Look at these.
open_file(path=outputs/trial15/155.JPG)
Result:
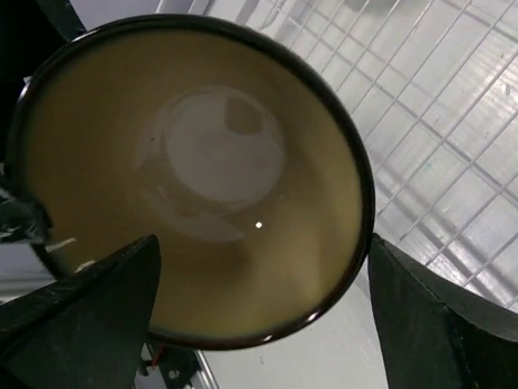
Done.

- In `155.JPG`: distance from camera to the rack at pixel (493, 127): 319 mm
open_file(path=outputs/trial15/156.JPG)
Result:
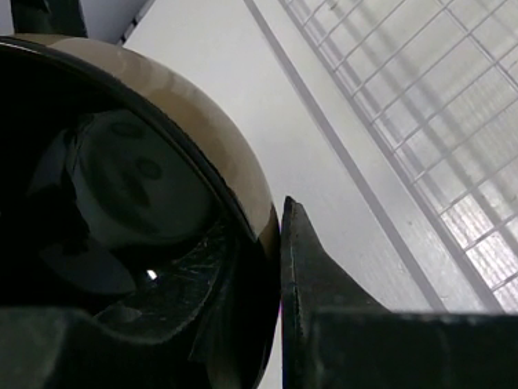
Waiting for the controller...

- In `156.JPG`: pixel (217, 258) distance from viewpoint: 102 mm
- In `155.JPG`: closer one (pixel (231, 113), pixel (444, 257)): pixel (231, 113)
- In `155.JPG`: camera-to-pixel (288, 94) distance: 139 mm
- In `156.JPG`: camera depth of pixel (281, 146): 478 mm
